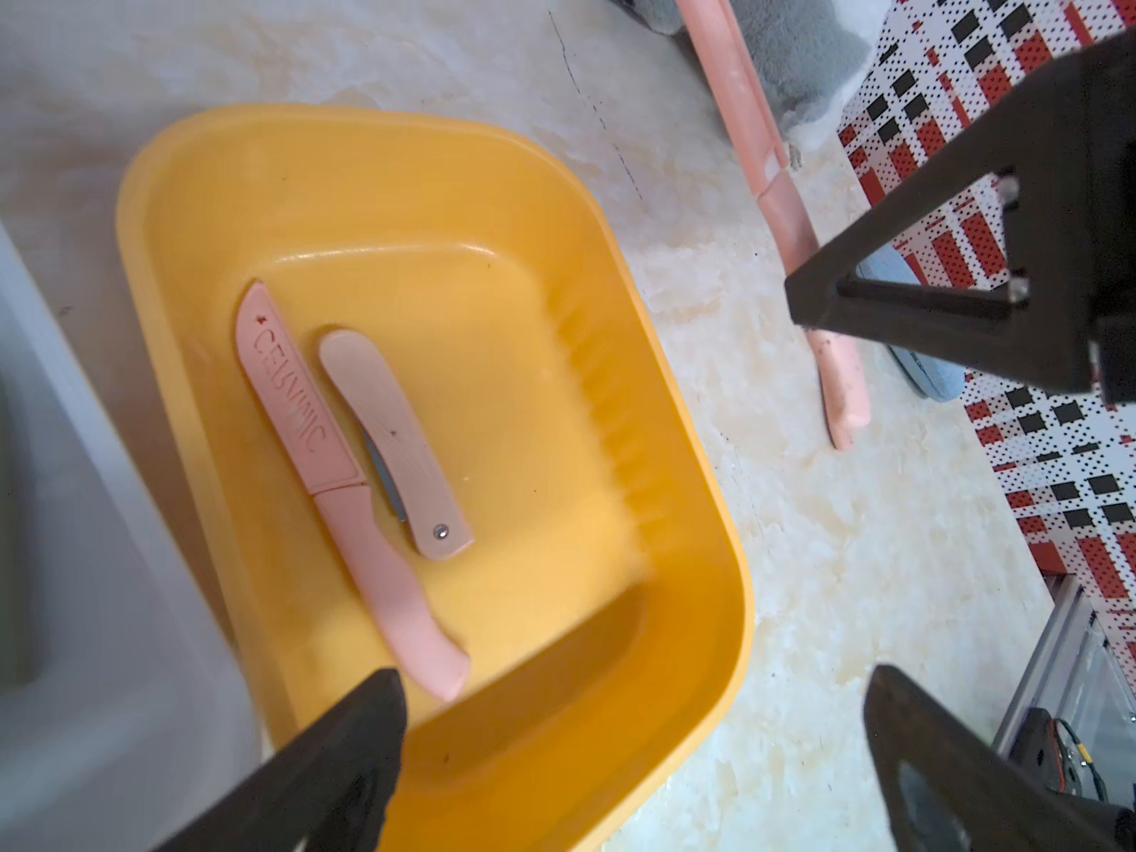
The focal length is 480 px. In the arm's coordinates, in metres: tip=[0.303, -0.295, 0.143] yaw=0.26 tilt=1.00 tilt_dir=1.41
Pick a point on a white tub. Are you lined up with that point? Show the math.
White tub: pixel (77, 590)
Spot straight below the gripper: (467, 667)
Error right in the image: about -0.118 m
Error up in the image: about 0.022 m
Image right, in the arm's axes = (cos(yaw), sin(yaw)) = (cos(0.26), sin(0.26)) = (0.966, 0.257)
Image up, in the arm's axes = (-sin(yaw), cos(yaw)) = (-0.257, 0.966)
Move = error right * image right + error up * image up = -0.118 * (0.966, 0.257) + 0.022 * (-0.257, 0.966) = (-0.120, -0.009) m
New position = tip + move = (0.303, -0.295) + (-0.120, -0.009) = (0.183, -0.304) m
Length of the move = sqrt((-0.120)^2 + (-0.009)^2) = 0.120 m
Lined up (within 0.02 m)? 0.120 >= 0.02, so no
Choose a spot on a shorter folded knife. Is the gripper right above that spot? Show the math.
Shorter folded knife: pixel (393, 435)
Spot straight below the gripper: (467, 667)
Error right in the image: about -0.042 m
Error up in the image: about 0.084 m
Image right, in the arm's axes = (cos(yaw), sin(yaw)) = (cos(0.26), sin(0.26)) = (0.966, 0.257)
Image up, in the arm's axes = (-sin(yaw), cos(yaw)) = (-0.257, 0.966)
Move = error right * image right + error up * image up = -0.042 * (0.966, 0.257) + 0.084 * (-0.257, 0.966) = (-0.062, 0.070) m
New position = tip + move = (0.303, -0.295) + (-0.062, 0.070) = (0.241, -0.225) m
Length of the move = sqrt((-0.062)^2 + 0.070^2) = 0.094 m
Lined up (within 0.02 m)? 0.094 >= 0.02, so no
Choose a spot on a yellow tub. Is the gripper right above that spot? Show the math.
Yellow tub: pixel (608, 456)
Spot straight below the gripper: (467, 667)
Error right in the image: about 0.061 m
Error up in the image: about 0.092 m
Image right, in the arm's axes = (cos(yaw), sin(yaw)) = (cos(0.26), sin(0.26)) = (0.966, 0.257)
Image up, in the arm's axes = (-sin(yaw), cos(yaw)) = (-0.257, 0.966)
Move = error right * image right + error up * image up = 0.061 * (0.966, 0.257) + 0.092 * (-0.257, 0.966) = (0.035, 0.105) m
New position = tip + move = (0.303, -0.295) + (0.035, 0.105) = (0.338, -0.190) m
Length of the move = sqrt(0.035^2 + 0.105^2) = 0.111 m
Lined up (within 0.02 m)? 0.111 >= 0.02, so no
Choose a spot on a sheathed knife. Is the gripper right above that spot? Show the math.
Sheathed knife: pixel (297, 412)
Spot straight below the gripper: (467, 667)
Error right in the image: about -0.077 m
Error up in the image: about 0.086 m
Image right, in the arm's axes = (cos(yaw), sin(yaw)) = (cos(0.26), sin(0.26)) = (0.966, 0.257)
Image up, in the arm's axes = (-sin(yaw), cos(yaw)) = (-0.257, 0.966)
Move = error right * image right + error up * image up = -0.077 * (0.966, 0.257) + 0.086 * (-0.257, 0.966) = (-0.096, 0.063) m
New position = tip + move = (0.303, -0.295) + (-0.096, 0.063) = (0.207, -0.232) m
Length of the move = sqrt((-0.096)^2 + 0.063^2) = 0.115 m
Lined up (within 0.02 m)? 0.115 >= 0.02, so no
